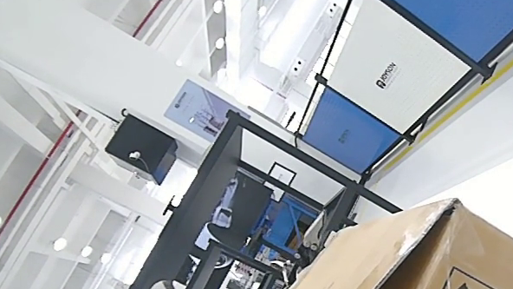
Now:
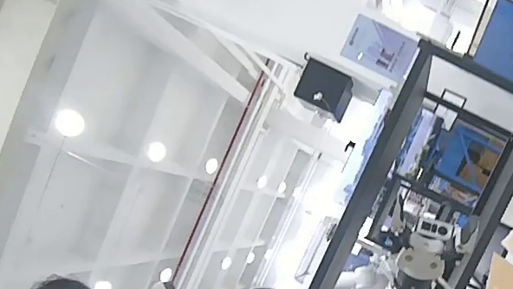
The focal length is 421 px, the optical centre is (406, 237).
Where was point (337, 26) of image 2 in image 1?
[163, 88]
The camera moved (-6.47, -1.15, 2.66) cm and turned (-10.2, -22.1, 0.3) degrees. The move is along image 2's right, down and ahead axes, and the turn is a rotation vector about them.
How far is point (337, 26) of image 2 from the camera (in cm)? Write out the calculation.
Same point in image 1: (163, 88)
Lens distortion: too large to triangulate
Estimated depth ≈ 395.3 cm
